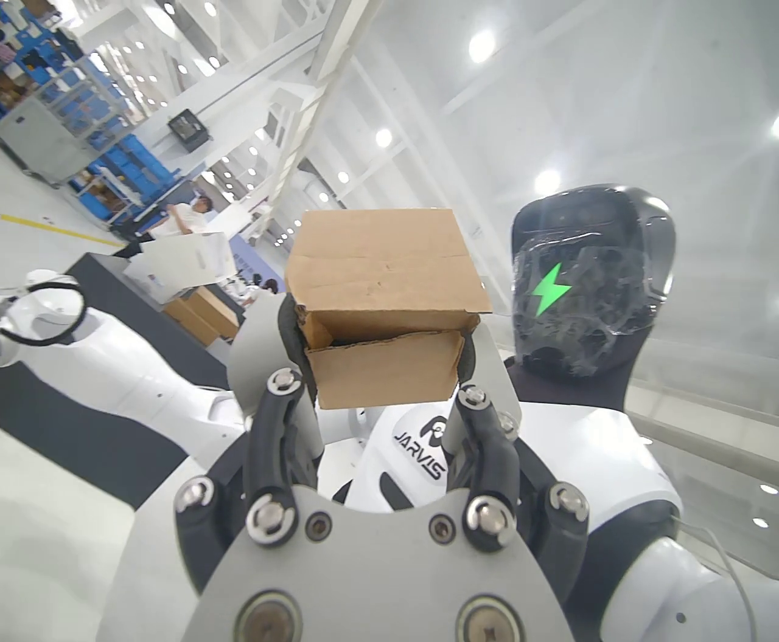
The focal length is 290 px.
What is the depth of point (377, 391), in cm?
13.8
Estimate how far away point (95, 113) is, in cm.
429.8
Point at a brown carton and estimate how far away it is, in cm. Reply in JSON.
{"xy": [387, 290], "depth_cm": 11.3}
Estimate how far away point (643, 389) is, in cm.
522.7
